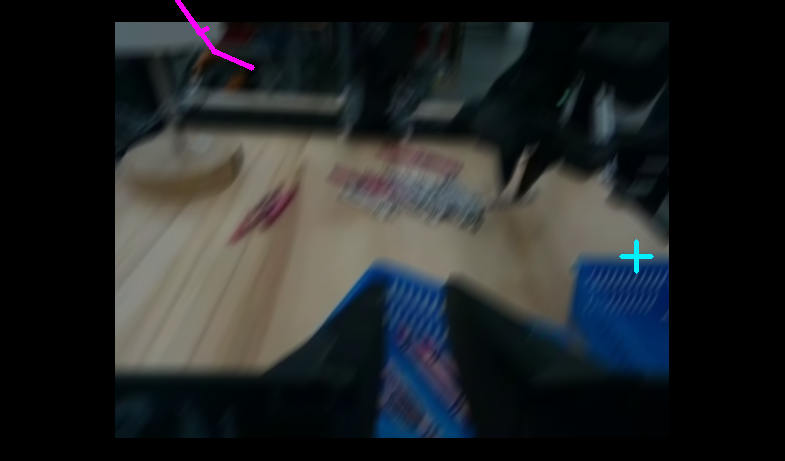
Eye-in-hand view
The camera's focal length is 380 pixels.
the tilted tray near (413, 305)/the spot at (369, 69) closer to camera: The tilted tray near (413, 305).
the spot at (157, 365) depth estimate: 276 mm.
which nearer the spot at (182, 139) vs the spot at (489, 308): The spot at (489, 308).
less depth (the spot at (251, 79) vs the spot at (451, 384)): The spot at (451, 384).
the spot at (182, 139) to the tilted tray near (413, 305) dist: 392 mm.
